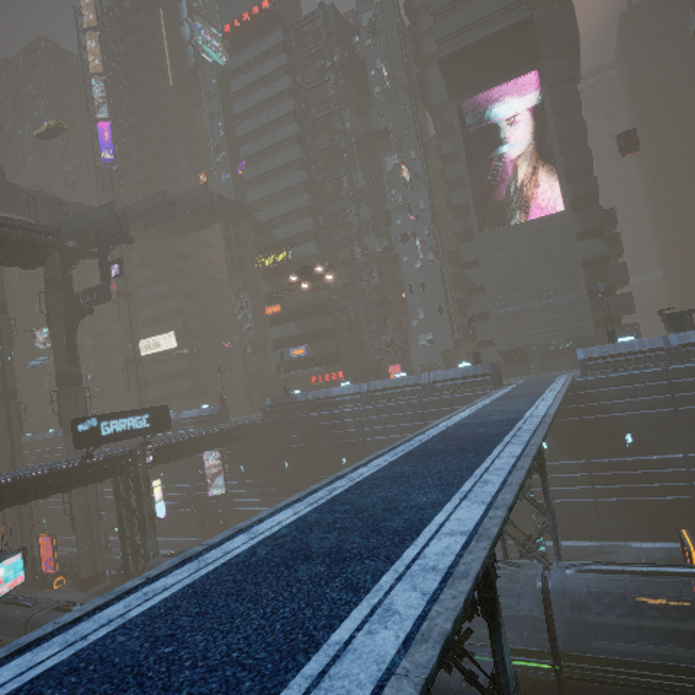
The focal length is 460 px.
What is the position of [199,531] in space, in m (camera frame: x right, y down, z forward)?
(-16.47, 20.51, 52.12)

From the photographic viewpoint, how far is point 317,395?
4538 cm

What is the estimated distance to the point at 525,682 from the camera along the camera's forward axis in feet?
64.1

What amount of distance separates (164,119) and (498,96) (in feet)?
165

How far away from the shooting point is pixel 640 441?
106 ft

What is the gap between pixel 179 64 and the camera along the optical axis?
7399 centimetres

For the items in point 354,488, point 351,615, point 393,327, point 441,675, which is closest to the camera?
point 351,615

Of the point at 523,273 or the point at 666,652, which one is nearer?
the point at 666,652

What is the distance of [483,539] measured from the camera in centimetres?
622

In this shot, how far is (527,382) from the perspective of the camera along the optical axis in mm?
37046

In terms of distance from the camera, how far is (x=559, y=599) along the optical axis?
67.1 ft

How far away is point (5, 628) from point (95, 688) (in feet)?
102

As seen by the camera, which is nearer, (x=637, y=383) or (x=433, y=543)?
(x=433, y=543)

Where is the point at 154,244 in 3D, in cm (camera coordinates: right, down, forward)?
(-2930, -1572, 7127)

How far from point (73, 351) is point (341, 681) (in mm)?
46816

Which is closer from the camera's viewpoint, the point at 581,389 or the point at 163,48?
the point at 581,389

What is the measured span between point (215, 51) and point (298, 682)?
92470 mm

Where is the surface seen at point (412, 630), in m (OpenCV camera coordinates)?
(0.63, 2.69, 4.41)

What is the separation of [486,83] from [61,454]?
69.1 meters

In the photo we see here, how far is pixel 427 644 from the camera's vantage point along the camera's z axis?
4050 mm

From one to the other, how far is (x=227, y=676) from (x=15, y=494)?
3198 centimetres

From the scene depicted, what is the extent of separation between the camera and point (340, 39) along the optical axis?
58.3 metres

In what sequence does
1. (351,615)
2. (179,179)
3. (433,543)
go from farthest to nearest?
(179,179) > (433,543) > (351,615)
